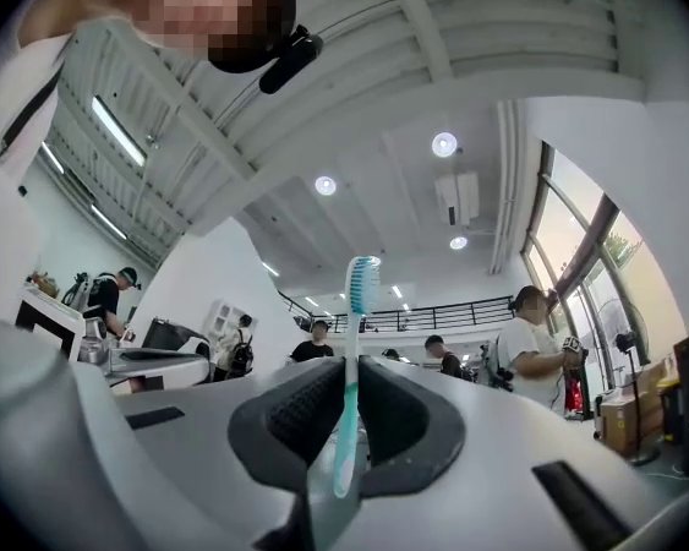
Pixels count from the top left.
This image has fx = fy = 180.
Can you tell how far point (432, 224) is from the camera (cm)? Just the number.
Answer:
566.1
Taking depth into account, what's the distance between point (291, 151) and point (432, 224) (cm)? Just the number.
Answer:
554.6
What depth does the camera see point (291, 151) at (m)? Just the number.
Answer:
1.330
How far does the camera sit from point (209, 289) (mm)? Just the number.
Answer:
3023
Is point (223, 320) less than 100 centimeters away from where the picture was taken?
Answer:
no
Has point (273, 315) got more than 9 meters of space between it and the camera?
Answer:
no
